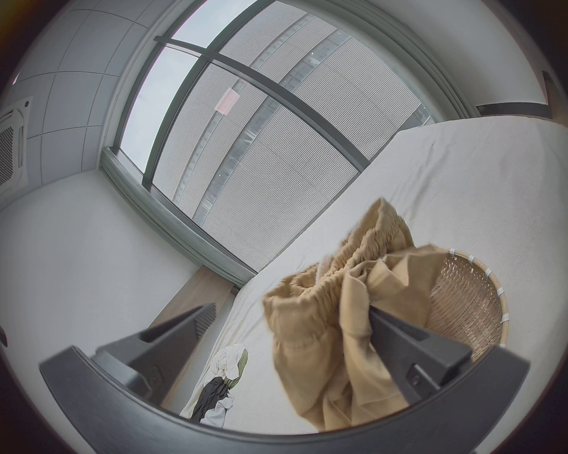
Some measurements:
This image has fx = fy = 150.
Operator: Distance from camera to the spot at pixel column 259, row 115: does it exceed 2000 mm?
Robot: nope
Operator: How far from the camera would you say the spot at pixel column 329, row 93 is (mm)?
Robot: 789 mm
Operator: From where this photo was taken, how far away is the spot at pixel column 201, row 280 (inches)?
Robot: 52.0 in
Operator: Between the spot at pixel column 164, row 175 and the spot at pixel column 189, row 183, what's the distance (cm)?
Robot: 36.8 cm
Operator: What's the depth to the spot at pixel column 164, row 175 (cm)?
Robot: 131.8 cm
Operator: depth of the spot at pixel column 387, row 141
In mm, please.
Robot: 842 mm
